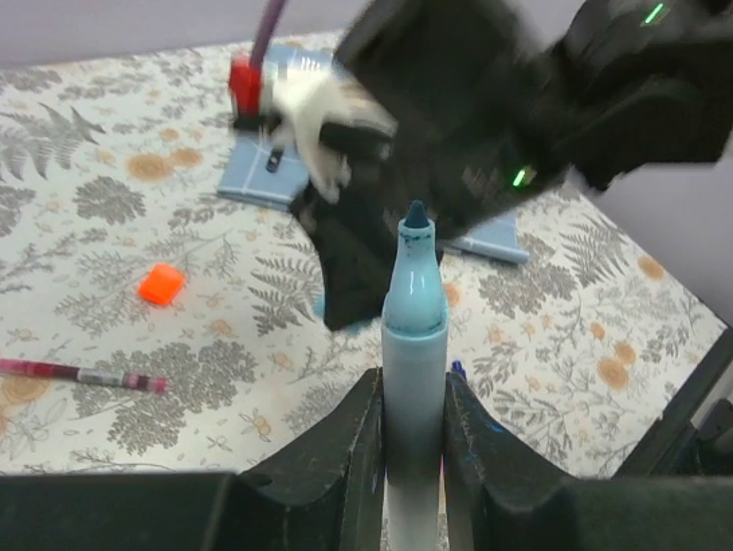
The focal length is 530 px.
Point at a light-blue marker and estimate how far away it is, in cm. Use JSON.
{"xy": [412, 344], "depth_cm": 10.9}
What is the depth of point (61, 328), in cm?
40.3
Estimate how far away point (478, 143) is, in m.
0.24
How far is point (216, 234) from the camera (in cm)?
50.4
